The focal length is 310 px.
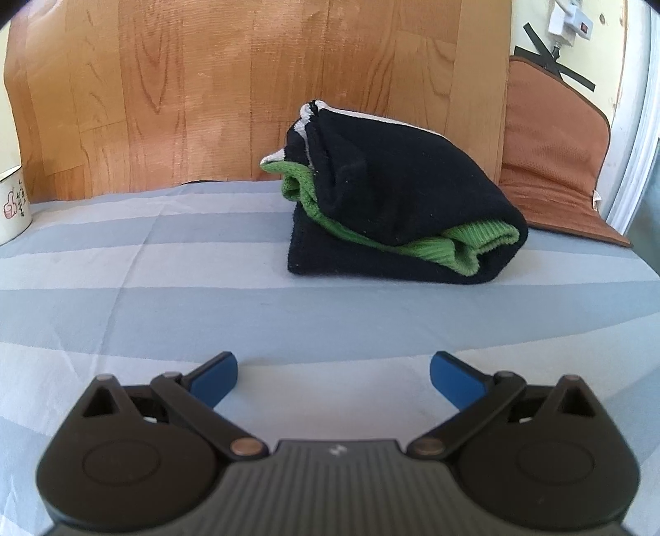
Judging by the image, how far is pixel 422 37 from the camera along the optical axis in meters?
0.296

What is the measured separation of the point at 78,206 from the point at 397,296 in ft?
1.405

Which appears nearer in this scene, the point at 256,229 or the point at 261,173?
the point at 256,229

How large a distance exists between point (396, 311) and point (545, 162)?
45.0 centimetres

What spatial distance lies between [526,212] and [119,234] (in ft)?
1.633

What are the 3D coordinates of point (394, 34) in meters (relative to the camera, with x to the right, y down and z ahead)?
(0.074, -0.316, 0.292)

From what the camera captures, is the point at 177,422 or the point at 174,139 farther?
the point at 174,139

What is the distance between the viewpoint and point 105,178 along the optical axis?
33.1 centimetres

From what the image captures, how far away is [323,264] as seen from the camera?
214 mm

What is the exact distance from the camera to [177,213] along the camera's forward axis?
28.5cm

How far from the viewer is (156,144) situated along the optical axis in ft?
1.082

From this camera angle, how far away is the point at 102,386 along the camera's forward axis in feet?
0.231

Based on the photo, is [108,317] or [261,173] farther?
[261,173]

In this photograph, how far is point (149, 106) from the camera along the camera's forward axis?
29.6cm

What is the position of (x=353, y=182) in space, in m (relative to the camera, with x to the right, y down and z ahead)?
(0.011, -0.064, 0.190)

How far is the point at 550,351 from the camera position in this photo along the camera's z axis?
0.174m

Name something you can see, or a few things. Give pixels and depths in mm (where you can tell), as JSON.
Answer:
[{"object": "striped grey-blue cloth", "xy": [144, 264], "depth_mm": 214}, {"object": "wooden panel", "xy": [247, 90], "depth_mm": 317}, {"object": "white mug", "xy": [12, 201]}, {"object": "orange-brown cushion", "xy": [552, 165], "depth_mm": 416}]

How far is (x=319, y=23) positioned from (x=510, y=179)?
36.4 centimetres
